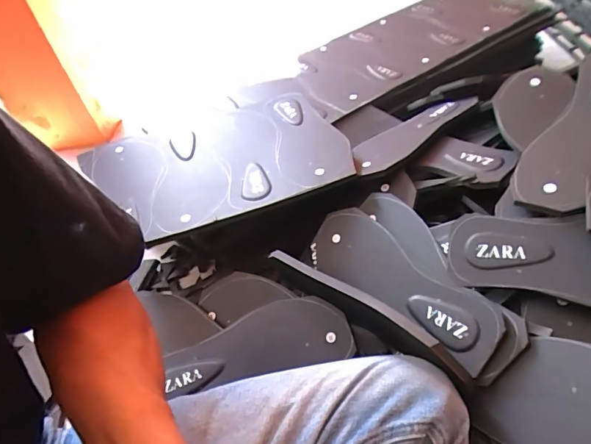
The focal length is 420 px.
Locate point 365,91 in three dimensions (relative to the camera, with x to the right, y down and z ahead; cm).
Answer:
(12.4, -22.8, 73.4)

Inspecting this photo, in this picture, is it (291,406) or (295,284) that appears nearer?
(291,406)

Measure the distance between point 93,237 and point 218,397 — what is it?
182 millimetres

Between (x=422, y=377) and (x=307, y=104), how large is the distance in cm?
46.6

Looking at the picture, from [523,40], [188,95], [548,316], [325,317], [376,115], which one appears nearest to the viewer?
[548,316]

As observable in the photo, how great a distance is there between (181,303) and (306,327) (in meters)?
0.18

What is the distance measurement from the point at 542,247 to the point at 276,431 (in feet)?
0.96

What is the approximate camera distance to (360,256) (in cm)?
51.5

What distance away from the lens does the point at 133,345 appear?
308mm

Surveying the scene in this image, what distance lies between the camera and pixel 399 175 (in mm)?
542

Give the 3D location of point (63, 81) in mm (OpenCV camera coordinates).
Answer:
(-490, -299, 943)

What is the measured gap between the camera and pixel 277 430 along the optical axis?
0.35 metres

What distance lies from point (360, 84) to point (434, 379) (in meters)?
0.54

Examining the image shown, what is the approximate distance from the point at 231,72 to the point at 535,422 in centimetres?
73.0

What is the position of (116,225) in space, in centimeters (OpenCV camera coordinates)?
(-13.3, 0.2, 32.9)

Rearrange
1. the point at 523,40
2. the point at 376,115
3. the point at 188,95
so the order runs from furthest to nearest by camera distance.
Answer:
the point at 188,95
the point at 523,40
the point at 376,115

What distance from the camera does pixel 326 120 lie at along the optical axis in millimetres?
642

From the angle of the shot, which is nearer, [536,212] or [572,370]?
[572,370]

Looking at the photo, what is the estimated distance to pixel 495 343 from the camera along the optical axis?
380mm

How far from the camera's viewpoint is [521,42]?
2.557 feet

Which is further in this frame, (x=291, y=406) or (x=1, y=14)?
(x=1, y=14)

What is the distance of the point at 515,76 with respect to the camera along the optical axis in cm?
51.2

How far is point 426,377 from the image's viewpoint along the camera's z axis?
349mm
